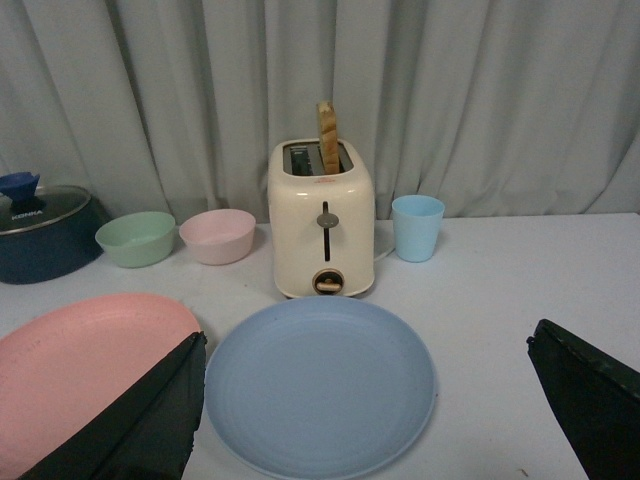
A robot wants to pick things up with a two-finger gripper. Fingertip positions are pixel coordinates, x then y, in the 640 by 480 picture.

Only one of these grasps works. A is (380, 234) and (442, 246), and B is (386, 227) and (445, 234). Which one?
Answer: B

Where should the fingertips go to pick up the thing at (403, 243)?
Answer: [[384, 227], [444, 236]]

